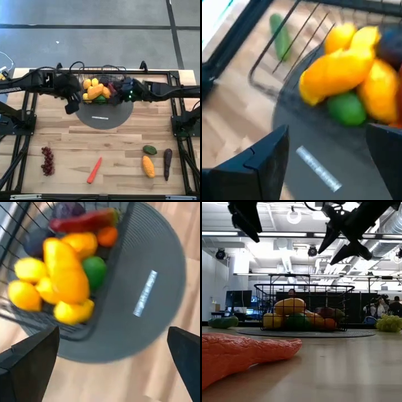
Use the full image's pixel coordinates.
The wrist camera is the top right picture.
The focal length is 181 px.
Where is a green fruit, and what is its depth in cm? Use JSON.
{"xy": [346, 108], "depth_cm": 27.2}
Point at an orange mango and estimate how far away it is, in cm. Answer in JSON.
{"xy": [339, 75], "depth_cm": 26.1}
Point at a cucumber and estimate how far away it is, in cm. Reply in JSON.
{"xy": [278, 36], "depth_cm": 43.4}
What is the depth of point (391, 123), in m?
0.26
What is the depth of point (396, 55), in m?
0.26
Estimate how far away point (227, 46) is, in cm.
55.2
